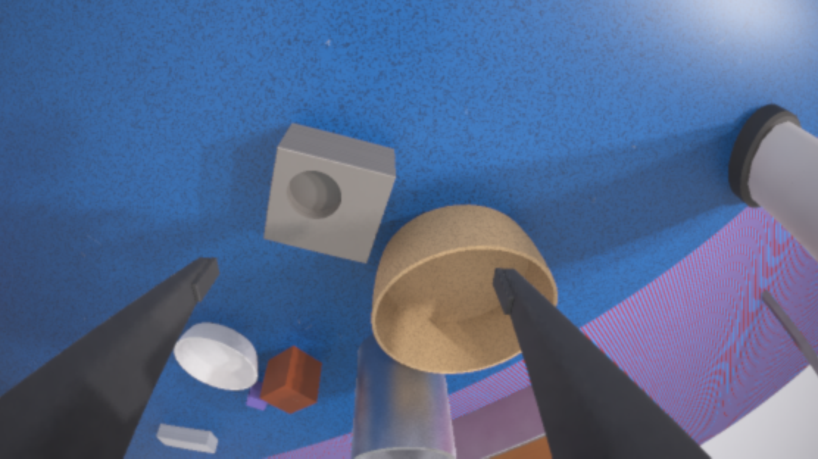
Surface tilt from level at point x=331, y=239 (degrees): 0
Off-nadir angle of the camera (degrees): 35
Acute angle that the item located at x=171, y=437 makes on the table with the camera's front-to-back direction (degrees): 89
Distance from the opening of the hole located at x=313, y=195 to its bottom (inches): 0.3
